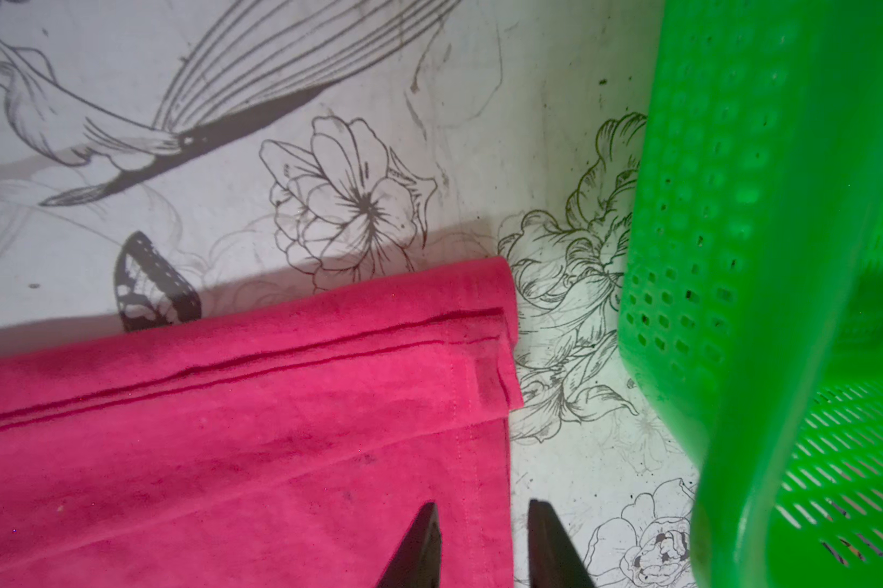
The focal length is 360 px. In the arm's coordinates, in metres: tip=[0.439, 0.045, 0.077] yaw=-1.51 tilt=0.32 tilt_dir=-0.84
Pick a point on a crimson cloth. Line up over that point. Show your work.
Crimson cloth: pixel (213, 466)
Spot straight below the gripper: (458, 420)
Offset right in the picture ≈ -0.087 m
Offset up in the picture ≈ -0.008 m
Picture right, in the arm's axes = (cos(yaw), sin(yaw)) = (cos(-1.51), sin(-1.51)) = (0.061, -0.998)
Picture up, in the arm's axes = (-sin(yaw), cos(yaw)) = (0.998, 0.061)
Move = offset right × picture right + offset up × picture up = -0.087 × (0.061, -0.998) + (-0.008) × (0.998, 0.061) = (-0.013, 0.086) m
Goal = tip + move = (0.439, 0.045) + (-0.013, 0.086) = (0.426, 0.131) m
Distance to move = √((-0.013)² + 0.086²) = 0.087 m
Lined up to begin with (within 0.02 m)? 0.087 ≥ 0.02, so no
